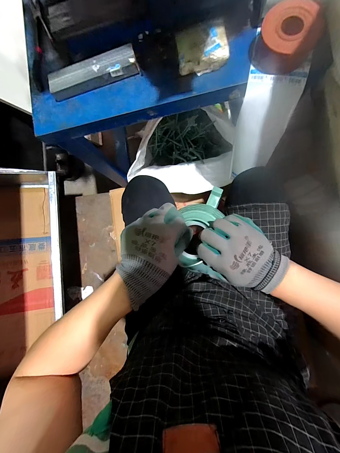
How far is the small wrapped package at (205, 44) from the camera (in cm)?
38.0
